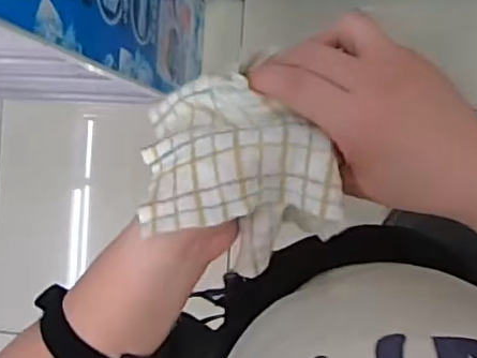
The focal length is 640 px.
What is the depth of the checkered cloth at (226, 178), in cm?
38.7
